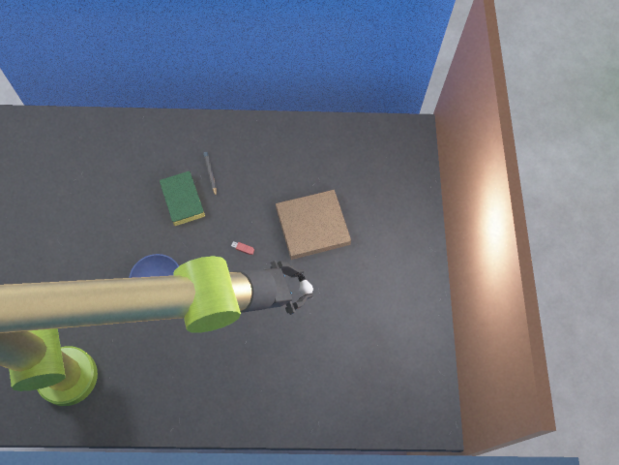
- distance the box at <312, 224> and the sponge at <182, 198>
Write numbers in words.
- Thirty centimetres.
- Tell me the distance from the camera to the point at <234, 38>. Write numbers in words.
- One hundred fifty-nine centimetres.
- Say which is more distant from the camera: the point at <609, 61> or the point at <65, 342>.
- The point at <609, 61>.
